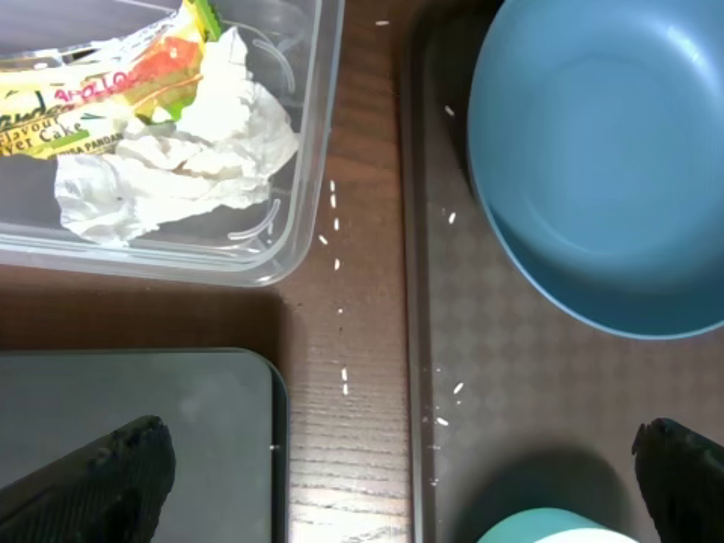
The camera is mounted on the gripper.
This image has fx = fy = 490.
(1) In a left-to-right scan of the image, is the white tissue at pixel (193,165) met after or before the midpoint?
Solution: before
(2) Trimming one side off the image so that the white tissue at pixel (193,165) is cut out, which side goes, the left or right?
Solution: left
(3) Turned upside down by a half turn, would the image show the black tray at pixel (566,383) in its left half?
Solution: yes
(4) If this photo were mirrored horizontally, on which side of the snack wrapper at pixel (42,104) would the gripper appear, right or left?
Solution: left
